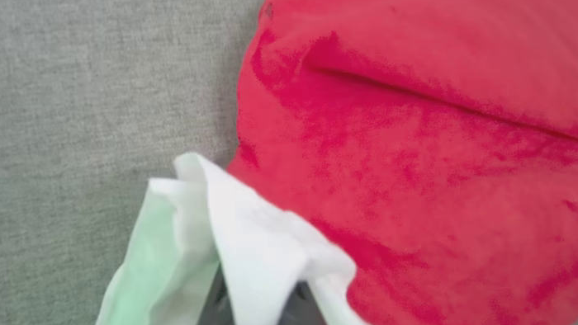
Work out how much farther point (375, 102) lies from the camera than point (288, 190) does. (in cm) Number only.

2.1

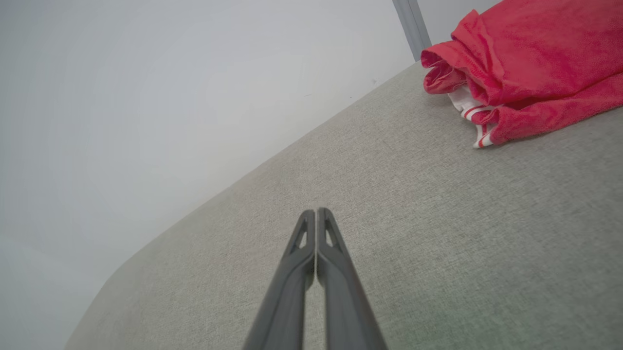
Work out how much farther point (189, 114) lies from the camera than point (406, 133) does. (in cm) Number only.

31.6

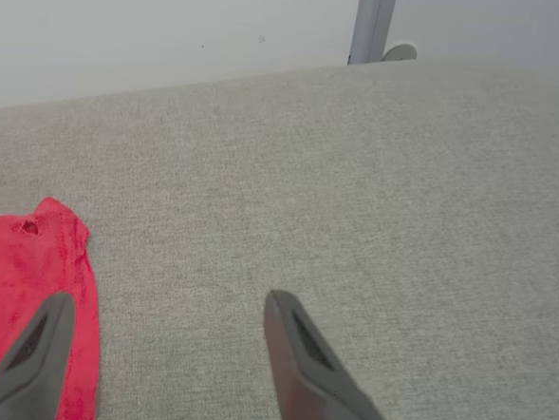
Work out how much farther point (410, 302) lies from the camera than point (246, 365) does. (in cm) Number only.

3.6

